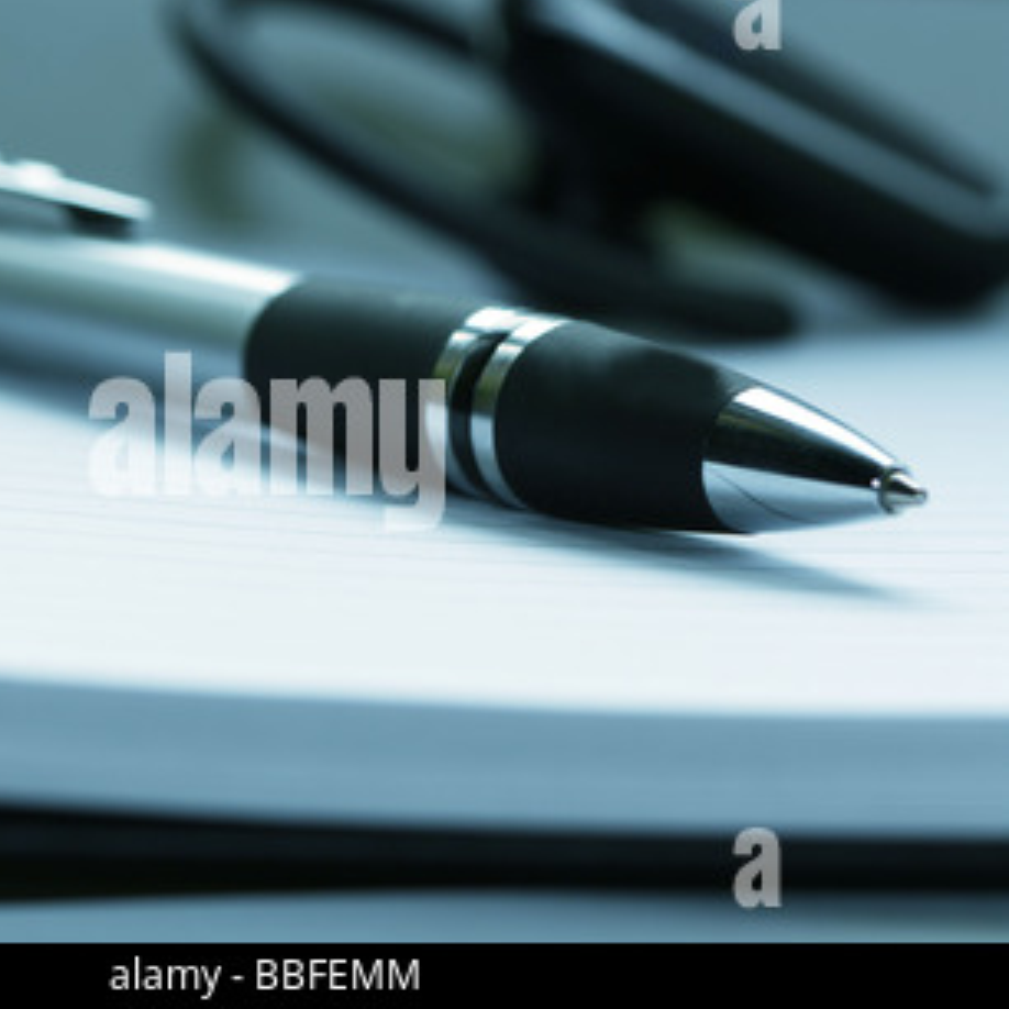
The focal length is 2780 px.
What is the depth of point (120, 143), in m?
0.322
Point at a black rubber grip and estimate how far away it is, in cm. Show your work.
Pixel: (611, 430)
Opposite edges: (499, 403), (703, 450)
Size in the image = √((703 - 499)² + (450 - 403)²) = 209 px
Real size ≈ 1.4 cm
Distance from the camera = focal length × real size / size in the image = 2780 × 1.4 / 209 = 18.6 cm
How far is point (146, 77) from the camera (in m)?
0.322
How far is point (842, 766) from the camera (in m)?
0.161
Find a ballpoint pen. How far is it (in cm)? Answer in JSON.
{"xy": [268, 328], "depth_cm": 21.2}
